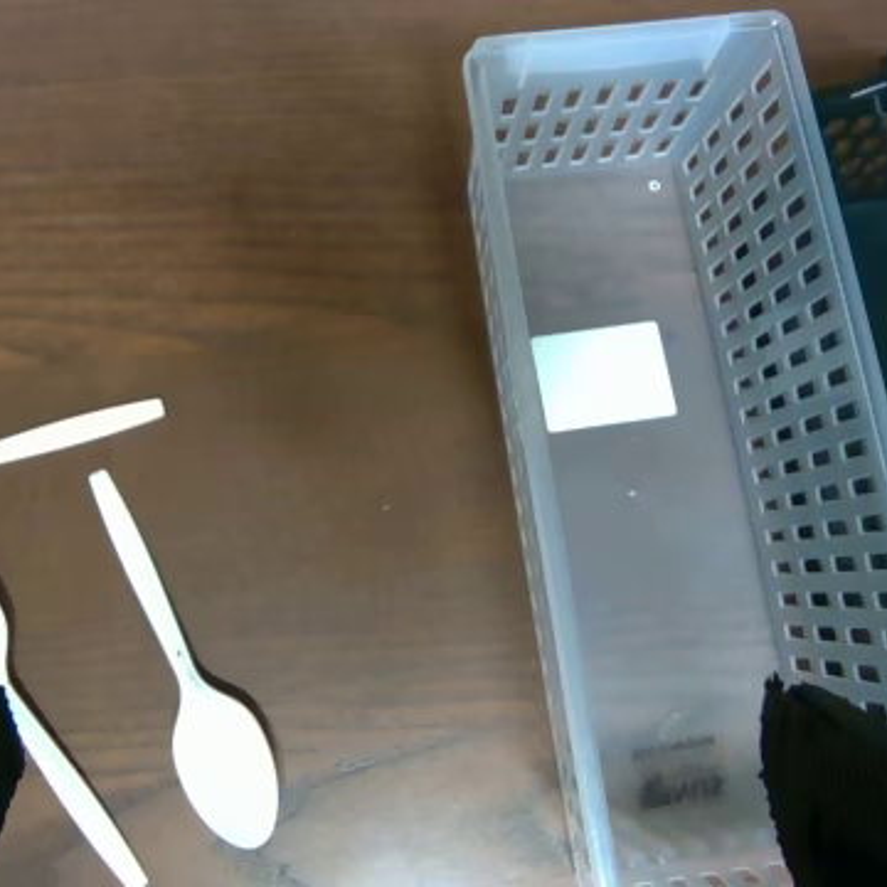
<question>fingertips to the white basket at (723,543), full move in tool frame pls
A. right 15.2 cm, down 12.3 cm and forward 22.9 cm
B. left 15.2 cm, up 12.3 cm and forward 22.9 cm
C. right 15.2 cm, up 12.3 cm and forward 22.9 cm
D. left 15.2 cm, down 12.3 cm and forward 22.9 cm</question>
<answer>A. right 15.2 cm, down 12.3 cm and forward 22.9 cm</answer>
